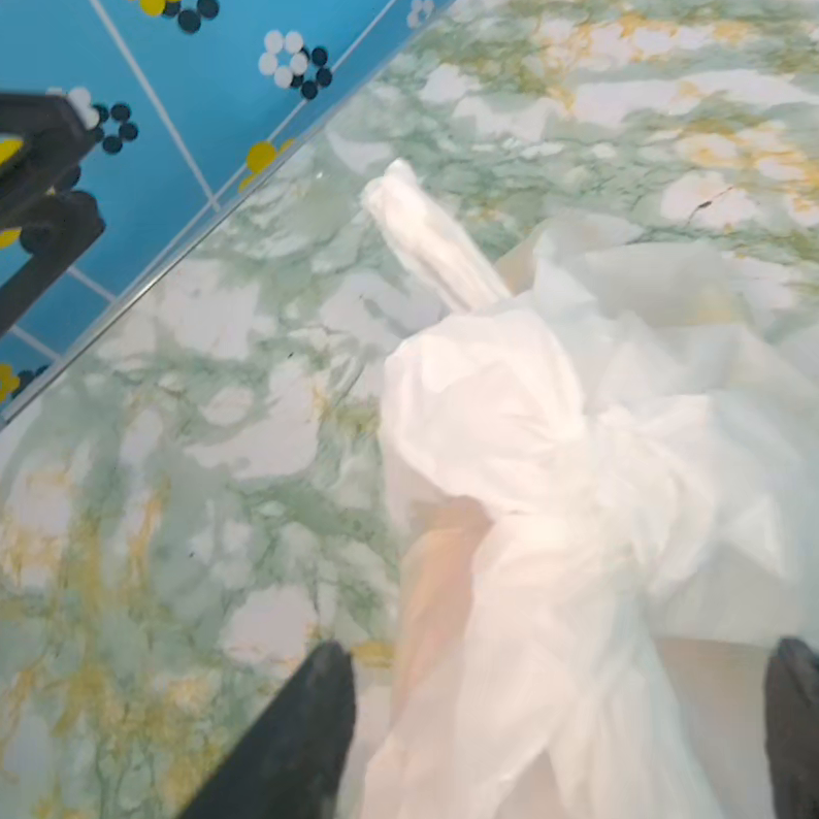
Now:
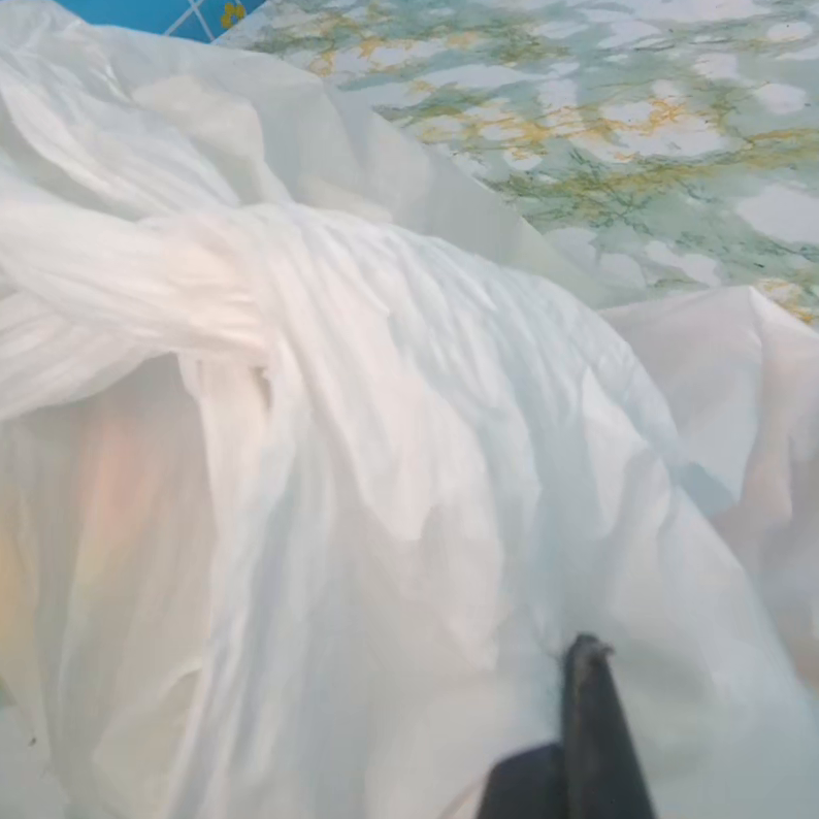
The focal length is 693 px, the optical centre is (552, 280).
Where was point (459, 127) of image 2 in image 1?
[733, 153]
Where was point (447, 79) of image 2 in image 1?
[717, 85]
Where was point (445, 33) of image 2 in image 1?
[711, 19]
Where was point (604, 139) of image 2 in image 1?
out of view
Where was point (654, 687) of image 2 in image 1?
out of view
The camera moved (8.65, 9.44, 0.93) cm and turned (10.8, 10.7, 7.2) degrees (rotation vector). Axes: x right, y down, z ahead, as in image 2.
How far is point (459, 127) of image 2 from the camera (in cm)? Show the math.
In image 1: (733, 153)
Lens distortion: small, but non-square pixels can throw off triangulation
Estimated depth: about 45.1 cm
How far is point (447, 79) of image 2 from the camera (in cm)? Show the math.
In image 1: (717, 85)
Lens distortion: small, but non-square pixels can throw off triangulation
Estimated depth: about 49.8 cm
